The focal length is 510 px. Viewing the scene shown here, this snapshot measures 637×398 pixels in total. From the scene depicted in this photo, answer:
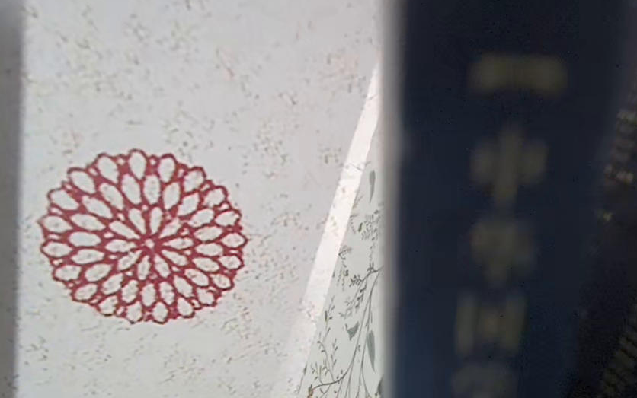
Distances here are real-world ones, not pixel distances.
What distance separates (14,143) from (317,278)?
0.908 feet

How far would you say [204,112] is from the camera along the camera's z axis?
50.0cm

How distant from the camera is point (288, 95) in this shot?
1.660 feet

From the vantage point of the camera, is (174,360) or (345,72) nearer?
(345,72)

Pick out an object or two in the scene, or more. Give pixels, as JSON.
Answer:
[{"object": "thin blue volume", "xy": [500, 318]}]

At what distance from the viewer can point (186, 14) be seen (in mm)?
469

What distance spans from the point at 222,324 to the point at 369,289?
8.73 inches

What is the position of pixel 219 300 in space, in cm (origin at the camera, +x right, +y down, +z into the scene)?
(-10.1, 10.5, 57.1)

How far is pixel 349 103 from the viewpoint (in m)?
0.517

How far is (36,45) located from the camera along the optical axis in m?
0.460

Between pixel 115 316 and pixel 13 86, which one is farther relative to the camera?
pixel 115 316

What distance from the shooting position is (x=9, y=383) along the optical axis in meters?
0.555

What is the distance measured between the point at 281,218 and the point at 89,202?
0.166 m

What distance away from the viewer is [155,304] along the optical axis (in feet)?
1.833

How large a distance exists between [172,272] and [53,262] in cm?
9.7

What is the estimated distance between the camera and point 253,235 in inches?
21.65

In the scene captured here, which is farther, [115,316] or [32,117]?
[115,316]

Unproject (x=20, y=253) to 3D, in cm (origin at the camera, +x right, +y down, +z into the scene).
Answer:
(-25.3, 5.1, 51.3)
